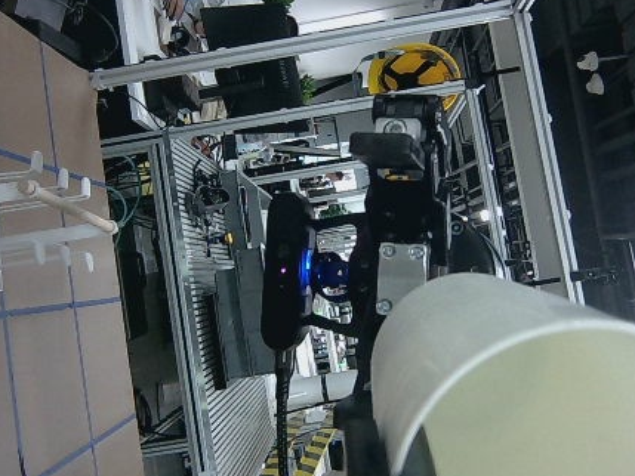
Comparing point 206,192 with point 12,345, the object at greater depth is point 206,192.
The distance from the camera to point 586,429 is 20cm.
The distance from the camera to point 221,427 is 215cm.
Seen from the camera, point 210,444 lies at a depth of 201cm.
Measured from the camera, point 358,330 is 33cm away.
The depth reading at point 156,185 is 204cm.
